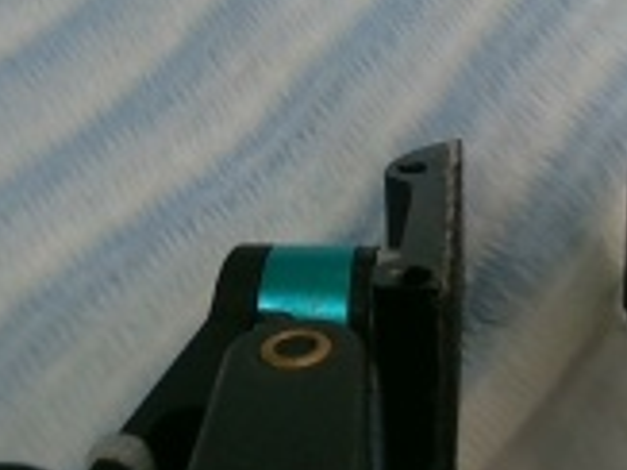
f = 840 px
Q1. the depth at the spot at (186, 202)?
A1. 0.125 meters

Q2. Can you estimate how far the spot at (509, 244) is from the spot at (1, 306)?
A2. 0.070 meters

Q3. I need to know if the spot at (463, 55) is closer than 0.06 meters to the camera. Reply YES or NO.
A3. NO

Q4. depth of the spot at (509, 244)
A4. 0.113 meters

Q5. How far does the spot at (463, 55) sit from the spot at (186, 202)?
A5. 0.047 meters

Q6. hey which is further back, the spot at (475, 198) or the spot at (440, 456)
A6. The spot at (475, 198)

